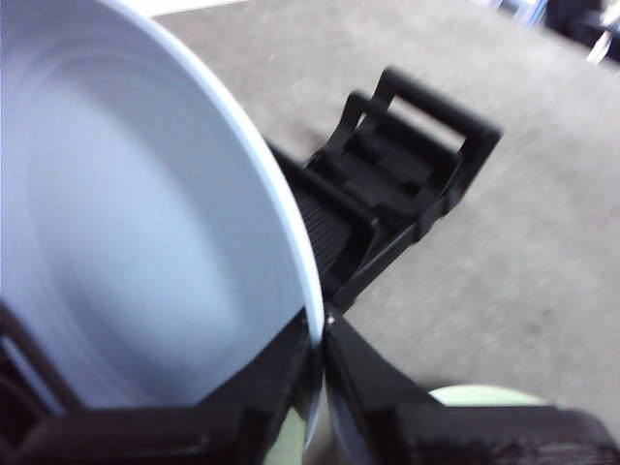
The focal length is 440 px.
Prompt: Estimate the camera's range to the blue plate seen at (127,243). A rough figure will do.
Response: Close to 6 in.

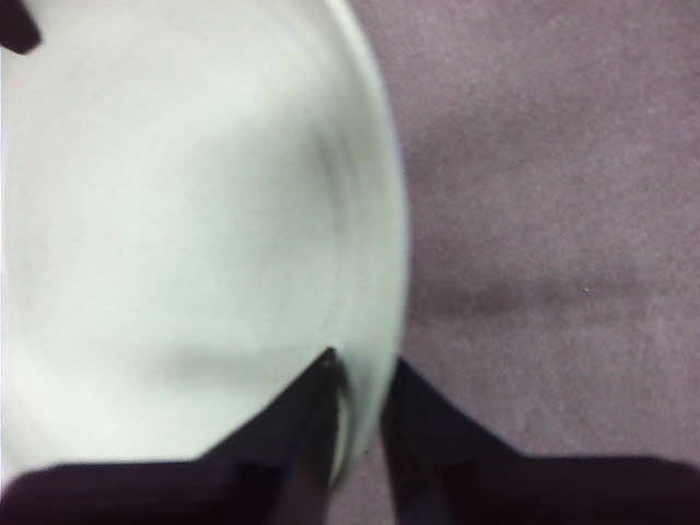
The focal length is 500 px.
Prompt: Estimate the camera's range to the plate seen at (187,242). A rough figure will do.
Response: Close to 6 in.

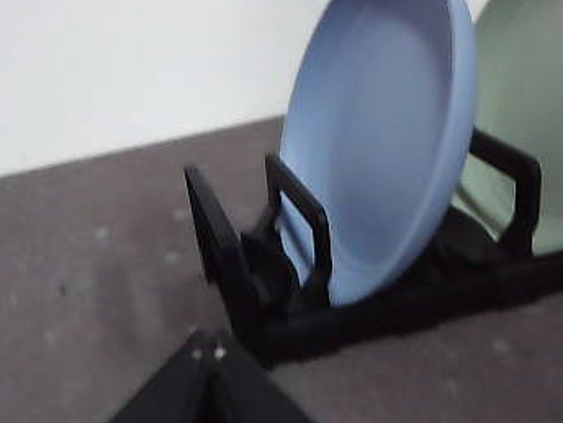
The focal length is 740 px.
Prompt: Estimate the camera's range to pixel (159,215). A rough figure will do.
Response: Close to 23 in.

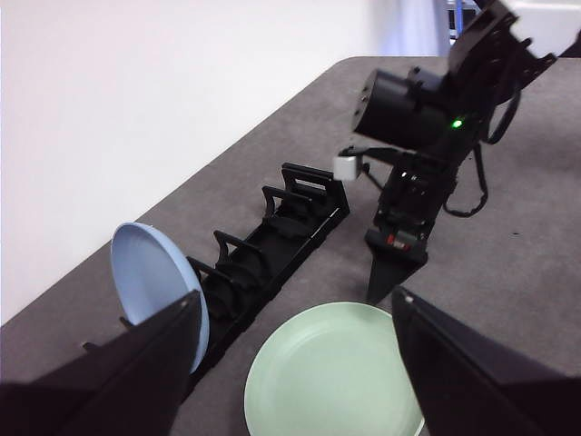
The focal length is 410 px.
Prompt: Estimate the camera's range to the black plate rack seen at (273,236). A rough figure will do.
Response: Close to 27 in.

